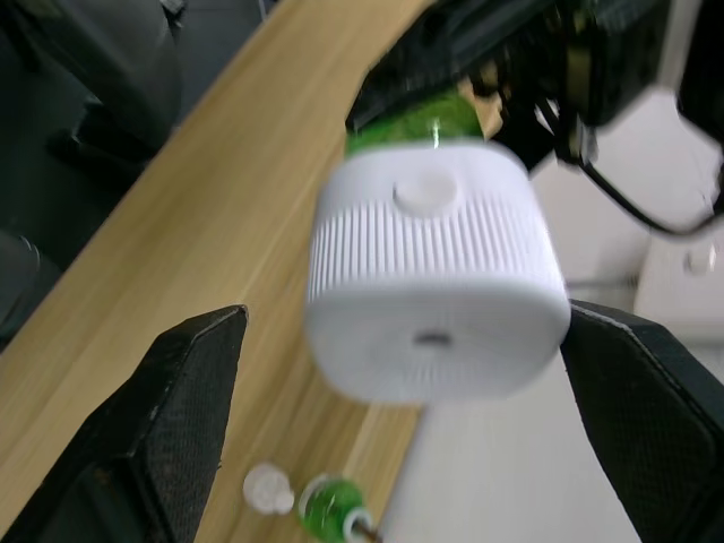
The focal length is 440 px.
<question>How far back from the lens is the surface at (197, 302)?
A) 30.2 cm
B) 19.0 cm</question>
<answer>A</answer>
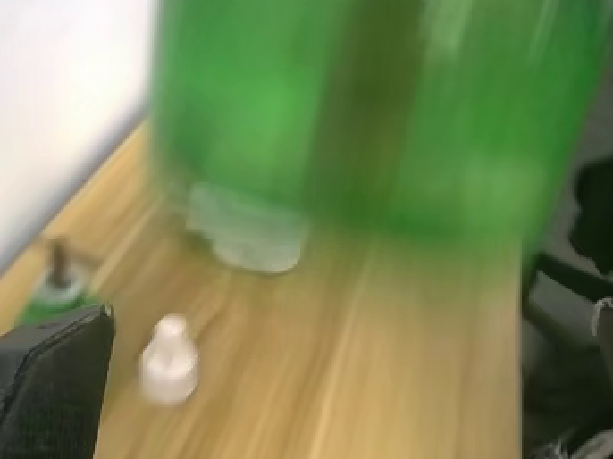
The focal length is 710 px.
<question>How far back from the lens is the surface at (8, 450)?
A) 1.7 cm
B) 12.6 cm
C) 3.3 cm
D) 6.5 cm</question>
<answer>D</answer>
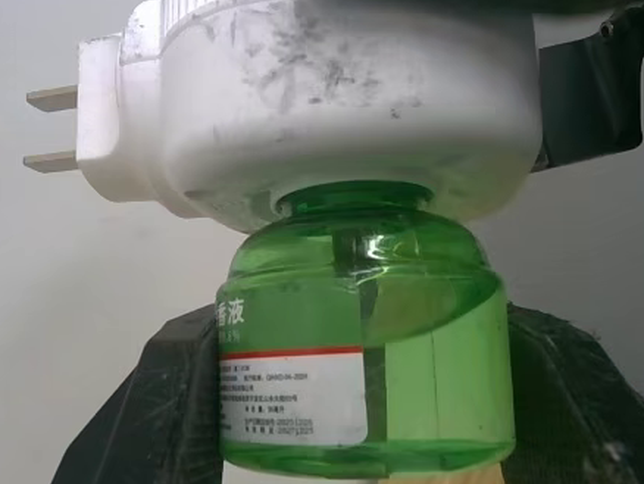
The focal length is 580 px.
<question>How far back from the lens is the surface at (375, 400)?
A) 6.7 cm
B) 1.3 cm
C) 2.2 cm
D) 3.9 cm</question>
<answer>A</answer>
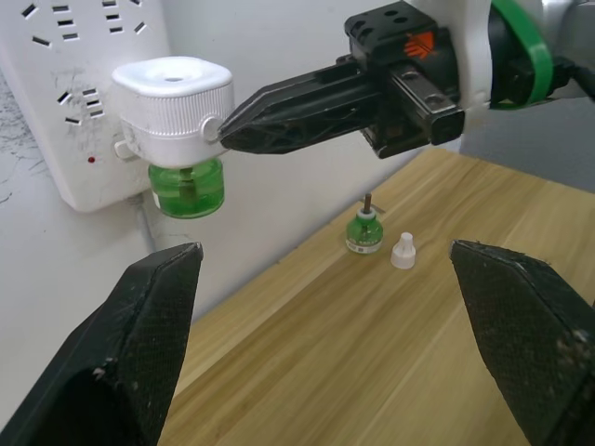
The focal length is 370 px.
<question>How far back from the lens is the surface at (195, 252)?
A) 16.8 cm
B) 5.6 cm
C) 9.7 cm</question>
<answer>C</answer>
